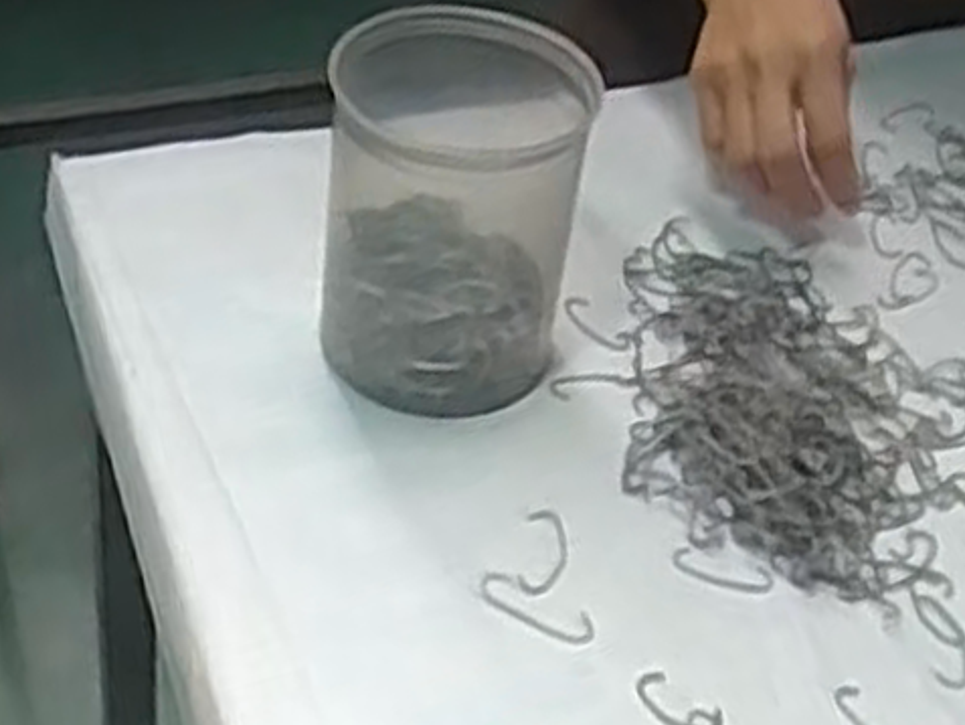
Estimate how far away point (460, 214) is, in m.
0.583
